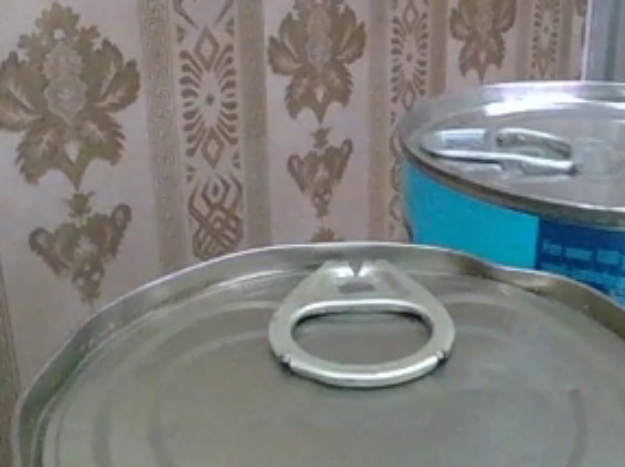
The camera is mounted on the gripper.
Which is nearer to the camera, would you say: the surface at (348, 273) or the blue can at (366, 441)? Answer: the blue can at (366, 441)
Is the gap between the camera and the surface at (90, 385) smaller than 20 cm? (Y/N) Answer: Y
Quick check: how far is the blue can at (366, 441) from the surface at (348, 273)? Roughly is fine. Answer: 3 cm
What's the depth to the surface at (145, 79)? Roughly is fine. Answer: 37 cm
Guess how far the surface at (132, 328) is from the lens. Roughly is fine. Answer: 10 cm
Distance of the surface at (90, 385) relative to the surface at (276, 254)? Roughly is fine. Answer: 3 cm
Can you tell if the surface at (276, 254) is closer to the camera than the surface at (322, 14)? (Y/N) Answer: Y
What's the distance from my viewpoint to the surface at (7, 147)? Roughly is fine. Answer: 34 cm
